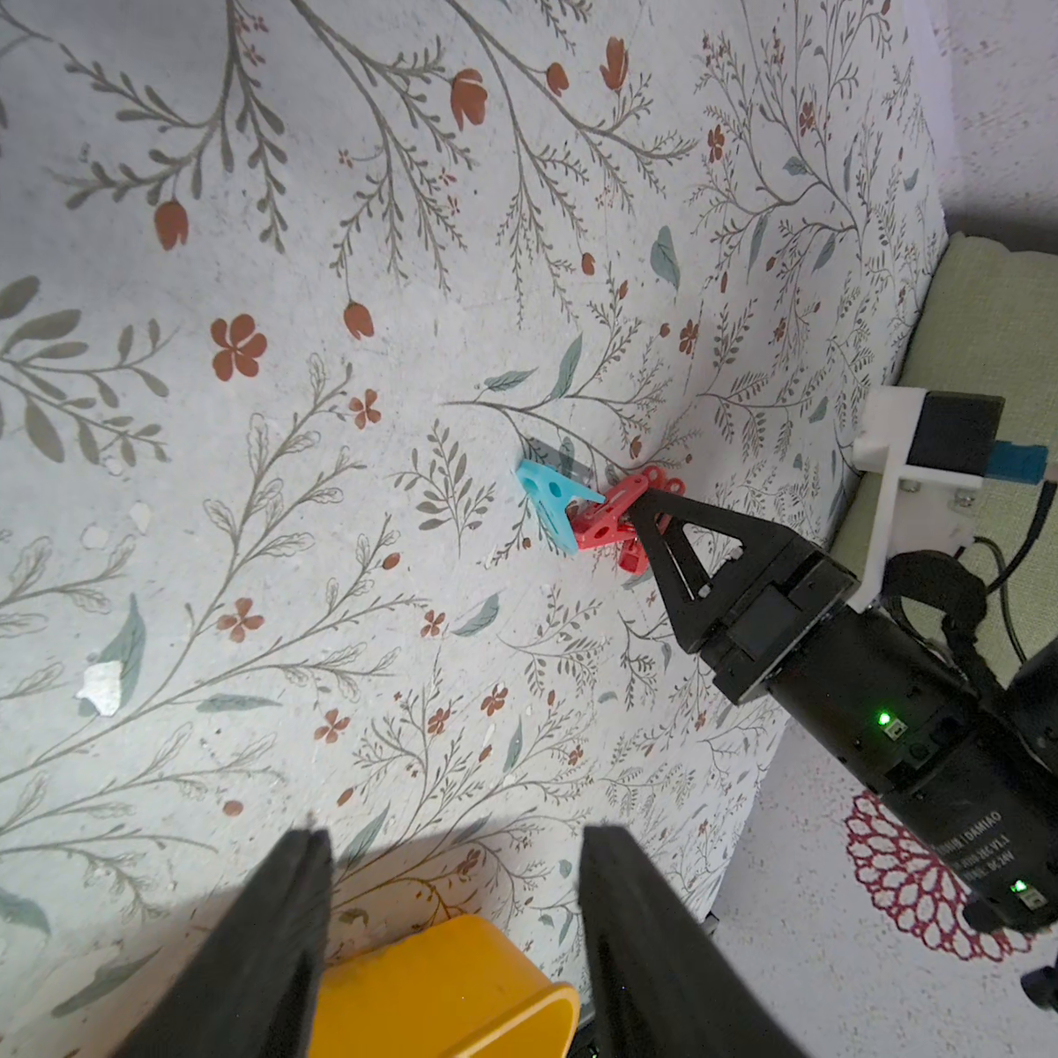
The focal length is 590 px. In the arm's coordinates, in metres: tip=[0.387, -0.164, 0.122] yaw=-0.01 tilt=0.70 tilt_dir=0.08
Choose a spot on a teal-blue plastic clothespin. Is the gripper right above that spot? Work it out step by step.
Teal-blue plastic clothespin: pixel (549, 490)
Spot straight below the gripper: (216, 574)
Error right in the picture ~ 0.136 m
Error up in the picture ~ -0.005 m (measured in the arm's xy plane; from this camera angle, the point appears above the landing spot)
Picture right, in the arm's axes = (cos(yaw), sin(yaw)) = (cos(-0.01), sin(-0.01)) = (1.000, -0.010)
Picture up, in the arm's axes = (-sin(yaw), cos(yaw)) = (0.010, 1.000)
Move = error right * picture right + error up * picture up = 0.136 * (1.000, -0.010) + (-0.005) * (0.010, 1.000) = (0.136, -0.006) m
Target = tip + move = (0.387, -0.164) + (0.136, -0.006) = (0.523, -0.170) m
Distance to move = sqrt(0.136**2 + (-0.006)**2) = 0.136 m
Lined up (within 0.02 m)? 0.136 >= 0.02, so no
